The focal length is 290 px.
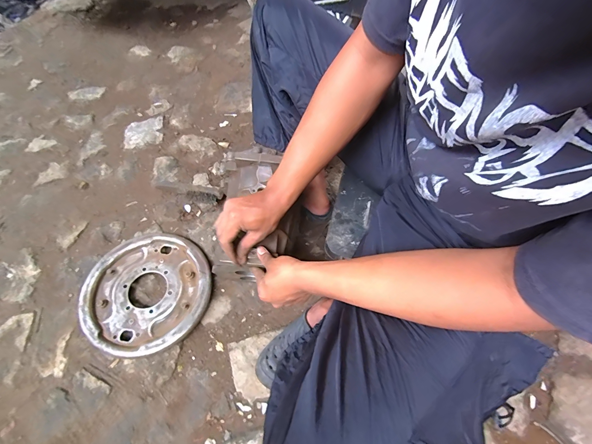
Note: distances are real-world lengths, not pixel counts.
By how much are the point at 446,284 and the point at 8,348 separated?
0.926m

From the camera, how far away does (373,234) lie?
17.64 inches

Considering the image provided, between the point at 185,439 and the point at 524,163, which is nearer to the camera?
the point at 524,163

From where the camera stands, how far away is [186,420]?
0.599 m

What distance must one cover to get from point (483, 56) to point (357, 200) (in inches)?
15.54

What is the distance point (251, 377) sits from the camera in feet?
2.077

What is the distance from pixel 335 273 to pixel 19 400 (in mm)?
760

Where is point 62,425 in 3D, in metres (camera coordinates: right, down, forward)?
(-0.487, 0.423, 0.596)

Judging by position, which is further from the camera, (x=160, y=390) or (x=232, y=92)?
(x=232, y=92)

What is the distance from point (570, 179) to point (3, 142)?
1439 mm

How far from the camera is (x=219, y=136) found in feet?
3.264

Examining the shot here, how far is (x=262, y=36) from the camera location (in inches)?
20.22

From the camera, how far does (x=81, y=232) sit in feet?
2.689

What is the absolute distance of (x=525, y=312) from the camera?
0.755 feet

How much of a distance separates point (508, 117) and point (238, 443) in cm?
69.1

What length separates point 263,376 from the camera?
1.944ft

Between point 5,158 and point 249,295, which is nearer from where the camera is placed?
point 249,295

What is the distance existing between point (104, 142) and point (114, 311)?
612mm

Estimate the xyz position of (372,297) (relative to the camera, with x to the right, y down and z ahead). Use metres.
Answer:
(0.087, 0.086, 0.326)

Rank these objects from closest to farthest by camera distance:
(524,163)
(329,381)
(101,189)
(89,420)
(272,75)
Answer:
(524,163) → (329,381) → (272,75) → (89,420) → (101,189)

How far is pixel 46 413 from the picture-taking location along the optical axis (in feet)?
1.977

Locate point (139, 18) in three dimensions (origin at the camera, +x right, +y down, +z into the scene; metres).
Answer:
(-0.751, -0.977, 1.372)

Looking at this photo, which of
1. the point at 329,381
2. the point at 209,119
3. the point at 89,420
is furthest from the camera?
the point at 209,119
